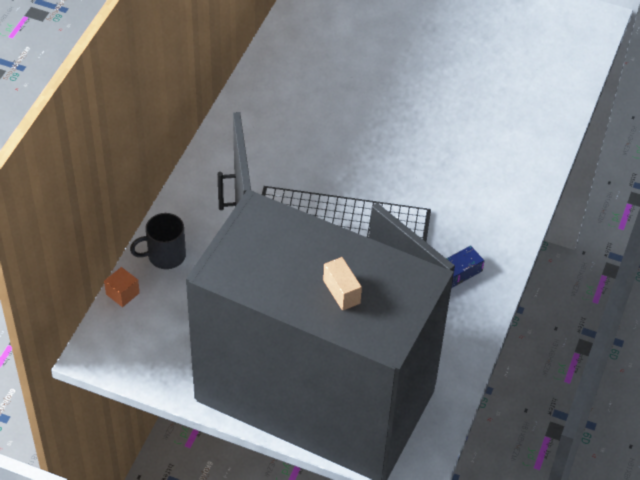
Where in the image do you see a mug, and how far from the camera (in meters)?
(163, 241), 3.134 meters

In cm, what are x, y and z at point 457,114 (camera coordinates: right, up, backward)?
(30.6, 27.9, -338.2)

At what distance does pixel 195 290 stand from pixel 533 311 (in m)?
1.784

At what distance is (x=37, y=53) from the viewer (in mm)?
4758

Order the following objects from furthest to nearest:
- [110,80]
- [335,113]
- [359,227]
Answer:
[335,113] → [359,227] → [110,80]

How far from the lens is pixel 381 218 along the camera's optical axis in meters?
2.712

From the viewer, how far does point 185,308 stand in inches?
119.53

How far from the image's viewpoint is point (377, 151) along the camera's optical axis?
10.852 ft

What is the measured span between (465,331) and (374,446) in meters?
0.406

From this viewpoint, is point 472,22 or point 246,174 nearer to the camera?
point 246,174

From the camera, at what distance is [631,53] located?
4.831m

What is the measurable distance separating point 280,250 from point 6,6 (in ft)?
8.351

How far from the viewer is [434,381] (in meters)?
2.887

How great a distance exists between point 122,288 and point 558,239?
170.4 cm

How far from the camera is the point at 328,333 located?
8.338 feet

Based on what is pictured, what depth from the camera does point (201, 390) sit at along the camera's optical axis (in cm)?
286.1

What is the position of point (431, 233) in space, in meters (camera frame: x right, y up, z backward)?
(0.233, 0.014, -3.171)

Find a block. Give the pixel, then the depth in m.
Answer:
[121, 287], 3.005 m

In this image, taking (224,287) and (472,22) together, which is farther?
(472,22)
